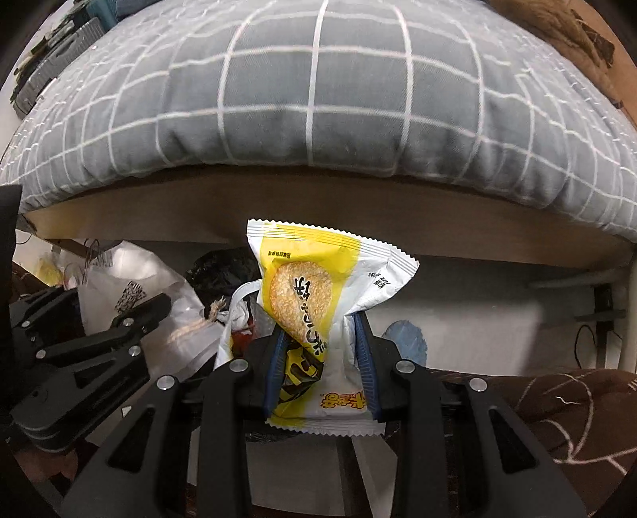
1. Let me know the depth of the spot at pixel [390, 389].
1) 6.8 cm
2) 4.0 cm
1) 6.8 cm
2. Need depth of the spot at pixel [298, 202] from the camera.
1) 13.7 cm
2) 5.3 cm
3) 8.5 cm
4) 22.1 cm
4) 22.1 cm
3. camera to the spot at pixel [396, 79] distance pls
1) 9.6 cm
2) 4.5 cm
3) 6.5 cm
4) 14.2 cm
1) 9.6 cm
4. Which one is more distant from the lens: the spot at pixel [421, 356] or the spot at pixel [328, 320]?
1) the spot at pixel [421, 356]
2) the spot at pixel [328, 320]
1) the spot at pixel [421, 356]
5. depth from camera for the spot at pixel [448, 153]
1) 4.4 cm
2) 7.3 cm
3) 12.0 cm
3) 12.0 cm
